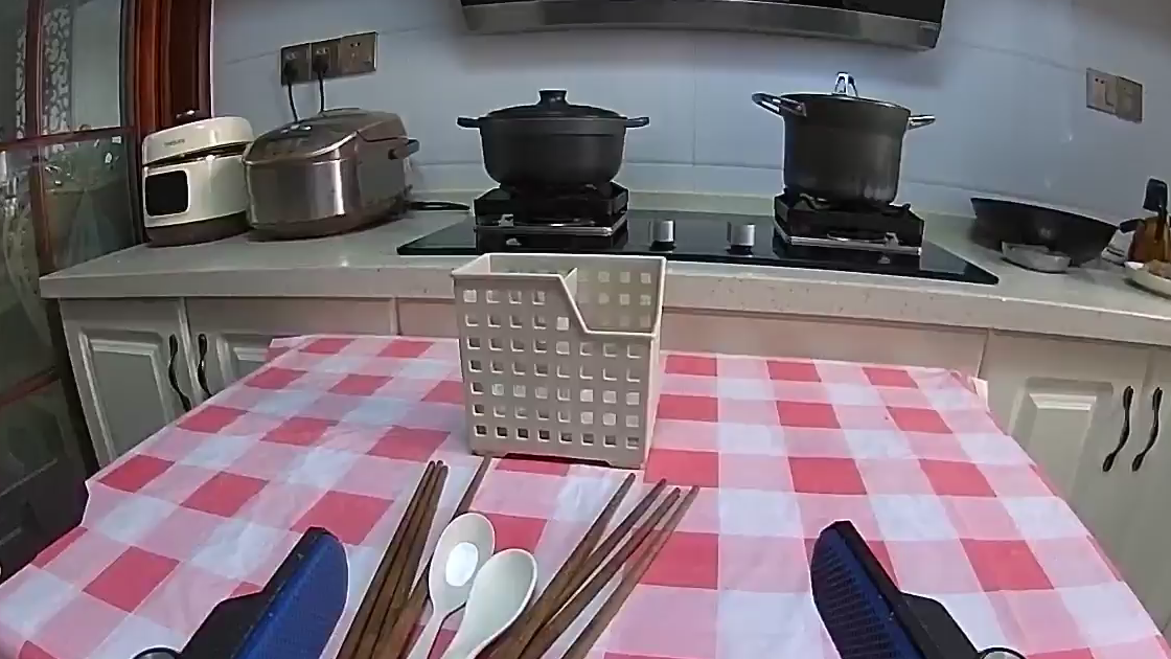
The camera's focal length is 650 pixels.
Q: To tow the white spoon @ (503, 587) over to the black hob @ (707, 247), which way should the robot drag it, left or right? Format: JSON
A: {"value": "right"}
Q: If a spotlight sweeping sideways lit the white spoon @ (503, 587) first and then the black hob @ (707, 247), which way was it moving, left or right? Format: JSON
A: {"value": "right"}
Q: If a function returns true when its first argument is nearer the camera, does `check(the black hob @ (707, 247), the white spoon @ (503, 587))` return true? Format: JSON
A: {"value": "no"}
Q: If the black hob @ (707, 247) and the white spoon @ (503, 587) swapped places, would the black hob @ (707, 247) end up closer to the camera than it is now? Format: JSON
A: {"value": "yes"}
